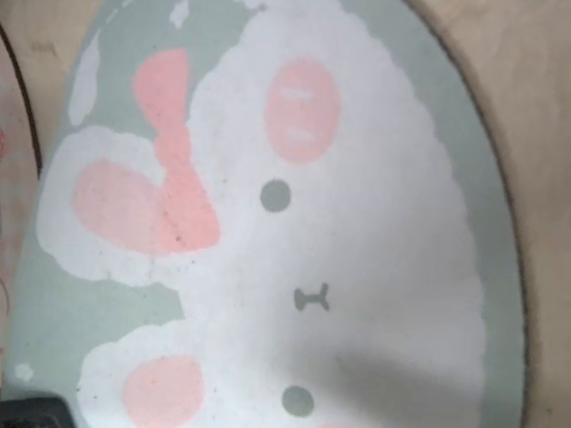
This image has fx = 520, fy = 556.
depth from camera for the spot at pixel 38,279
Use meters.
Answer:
0.18 m
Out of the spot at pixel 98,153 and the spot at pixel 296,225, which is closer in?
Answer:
The spot at pixel 296,225
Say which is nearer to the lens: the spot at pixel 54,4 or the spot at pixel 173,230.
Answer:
The spot at pixel 173,230
